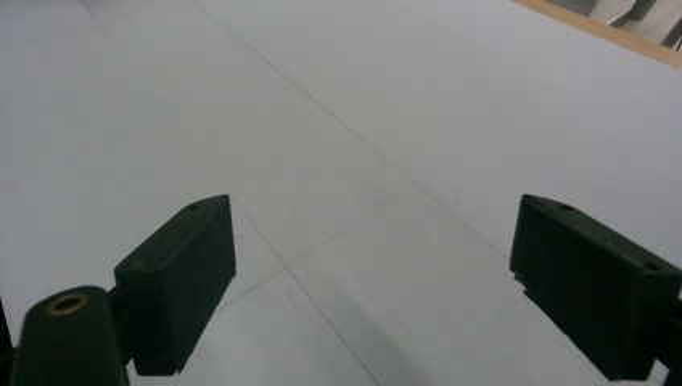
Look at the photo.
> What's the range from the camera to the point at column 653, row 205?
21.6cm
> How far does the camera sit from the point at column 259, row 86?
27.2cm
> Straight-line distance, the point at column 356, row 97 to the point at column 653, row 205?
20.7cm
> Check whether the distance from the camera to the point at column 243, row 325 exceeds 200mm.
no
